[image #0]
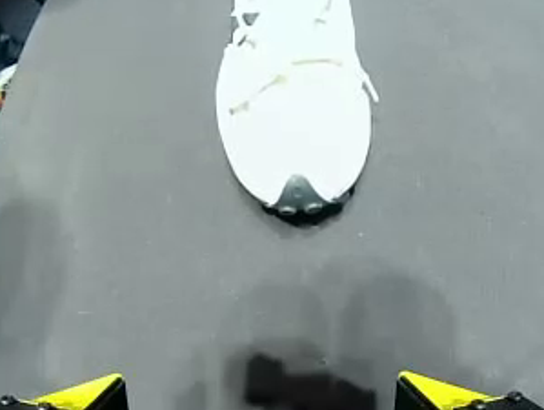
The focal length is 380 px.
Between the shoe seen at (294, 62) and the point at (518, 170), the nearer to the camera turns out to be the shoe seen at (294, 62).
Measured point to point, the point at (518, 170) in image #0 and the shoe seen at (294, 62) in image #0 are 185 millimeters apart.
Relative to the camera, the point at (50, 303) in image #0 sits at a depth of 259 millimeters.
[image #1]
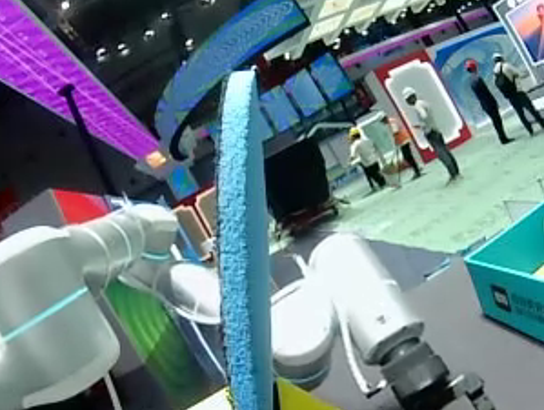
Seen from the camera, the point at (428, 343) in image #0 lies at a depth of 217 millimeters.
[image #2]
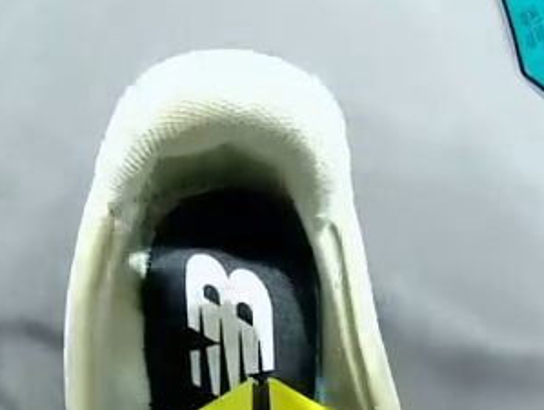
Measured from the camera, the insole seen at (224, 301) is 130 millimeters away.
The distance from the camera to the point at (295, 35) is 217 millimeters.
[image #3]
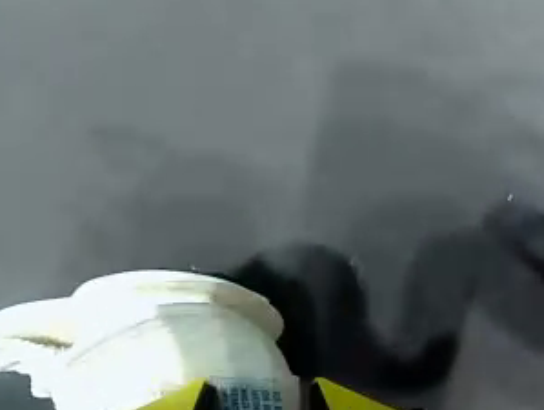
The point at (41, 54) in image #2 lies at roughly 172 millimeters from the camera.
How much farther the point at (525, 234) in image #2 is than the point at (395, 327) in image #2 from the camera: 45 millimeters.
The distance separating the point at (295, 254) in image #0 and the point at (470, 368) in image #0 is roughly 139 millimeters.
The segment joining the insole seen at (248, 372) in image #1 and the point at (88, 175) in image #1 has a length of 7697 millimeters.
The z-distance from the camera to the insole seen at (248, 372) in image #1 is 78 millimeters.
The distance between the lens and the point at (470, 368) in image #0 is 206 millimeters.
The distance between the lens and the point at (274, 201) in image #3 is 206 millimeters.
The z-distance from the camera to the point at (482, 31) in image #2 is 281 millimeters.
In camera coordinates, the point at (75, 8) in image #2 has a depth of 186 millimeters.
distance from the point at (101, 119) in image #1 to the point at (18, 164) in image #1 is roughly 1892 millimeters
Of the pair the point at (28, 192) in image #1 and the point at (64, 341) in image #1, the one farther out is the point at (28, 192) in image #1.
